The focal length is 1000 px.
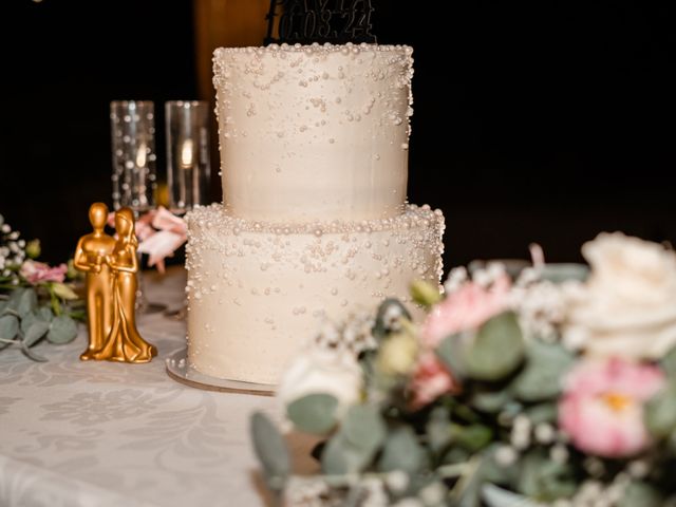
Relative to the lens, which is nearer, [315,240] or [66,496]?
[66,496]

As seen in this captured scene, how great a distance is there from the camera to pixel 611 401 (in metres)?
1.01

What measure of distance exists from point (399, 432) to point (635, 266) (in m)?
0.32

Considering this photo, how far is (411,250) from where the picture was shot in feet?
6.40

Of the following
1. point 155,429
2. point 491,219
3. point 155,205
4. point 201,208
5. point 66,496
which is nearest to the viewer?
point 66,496

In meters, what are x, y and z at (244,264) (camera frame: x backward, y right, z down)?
(-1.91, -0.18, 0.02)

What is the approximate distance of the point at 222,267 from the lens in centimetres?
194

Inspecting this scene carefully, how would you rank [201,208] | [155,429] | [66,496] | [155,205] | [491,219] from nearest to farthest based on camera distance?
[66,496], [155,429], [201,208], [155,205], [491,219]

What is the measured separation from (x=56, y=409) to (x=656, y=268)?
1.20m

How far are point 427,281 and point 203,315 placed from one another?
45cm

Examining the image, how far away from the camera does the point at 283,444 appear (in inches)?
43.5

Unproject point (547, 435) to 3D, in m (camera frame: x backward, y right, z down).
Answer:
(-1.07, 0.22, 0.19)

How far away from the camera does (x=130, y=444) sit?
64.0 inches

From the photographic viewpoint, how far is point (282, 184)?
75.1 inches

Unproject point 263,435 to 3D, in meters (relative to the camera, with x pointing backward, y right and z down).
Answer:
(-1.10, -0.08, 0.20)

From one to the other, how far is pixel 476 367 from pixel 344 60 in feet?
3.13

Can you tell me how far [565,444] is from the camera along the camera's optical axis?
3.60 ft

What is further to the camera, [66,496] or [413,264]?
[413,264]

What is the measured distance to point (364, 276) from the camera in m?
1.89

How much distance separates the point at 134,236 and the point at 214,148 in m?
3.35

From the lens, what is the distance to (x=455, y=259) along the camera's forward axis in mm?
4992

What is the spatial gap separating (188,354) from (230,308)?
0.65 feet
